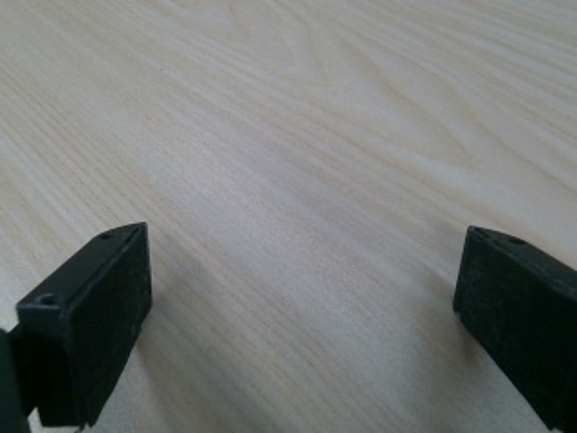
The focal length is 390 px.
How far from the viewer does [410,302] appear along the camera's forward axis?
0.10 m

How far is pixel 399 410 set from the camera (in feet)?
0.30

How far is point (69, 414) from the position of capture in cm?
6.0

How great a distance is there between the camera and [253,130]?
130 mm

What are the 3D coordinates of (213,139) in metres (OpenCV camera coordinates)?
(-0.025, -0.025, 0.127)

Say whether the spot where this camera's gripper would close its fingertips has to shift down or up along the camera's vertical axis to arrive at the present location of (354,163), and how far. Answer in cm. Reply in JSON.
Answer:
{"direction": "up", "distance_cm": 2.5}

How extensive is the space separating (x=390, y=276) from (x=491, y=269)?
3.0 centimetres

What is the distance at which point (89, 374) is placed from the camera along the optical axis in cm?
6.2

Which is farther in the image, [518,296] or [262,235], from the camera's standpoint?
[262,235]

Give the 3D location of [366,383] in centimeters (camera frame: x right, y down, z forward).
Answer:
(1.9, 4.0, 9.4)

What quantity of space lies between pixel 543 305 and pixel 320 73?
106 mm

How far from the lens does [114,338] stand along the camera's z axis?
71 mm

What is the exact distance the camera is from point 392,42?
6.07 inches

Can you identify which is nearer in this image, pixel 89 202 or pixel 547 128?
pixel 89 202

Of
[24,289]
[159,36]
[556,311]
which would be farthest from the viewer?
[159,36]

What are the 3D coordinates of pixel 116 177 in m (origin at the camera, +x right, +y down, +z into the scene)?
(-0.054, -0.012, 0.118)

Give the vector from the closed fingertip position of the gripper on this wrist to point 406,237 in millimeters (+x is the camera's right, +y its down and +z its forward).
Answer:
(32, -3, 1)

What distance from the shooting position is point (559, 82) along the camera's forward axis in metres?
0.15

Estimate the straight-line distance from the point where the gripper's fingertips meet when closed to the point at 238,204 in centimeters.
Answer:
2.1

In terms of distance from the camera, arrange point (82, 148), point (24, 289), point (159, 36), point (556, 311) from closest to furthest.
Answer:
point (556, 311) < point (24, 289) < point (82, 148) < point (159, 36)

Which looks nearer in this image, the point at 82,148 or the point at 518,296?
the point at 518,296

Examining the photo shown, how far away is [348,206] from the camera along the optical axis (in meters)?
0.12

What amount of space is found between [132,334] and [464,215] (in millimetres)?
96

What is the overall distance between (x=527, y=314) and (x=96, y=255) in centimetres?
8.0

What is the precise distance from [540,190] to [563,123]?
0.102ft

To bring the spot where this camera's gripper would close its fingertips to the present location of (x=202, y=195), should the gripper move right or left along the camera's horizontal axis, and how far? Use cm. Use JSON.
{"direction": "left", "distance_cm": 2.8}

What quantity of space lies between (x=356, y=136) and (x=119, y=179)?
3.03 inches
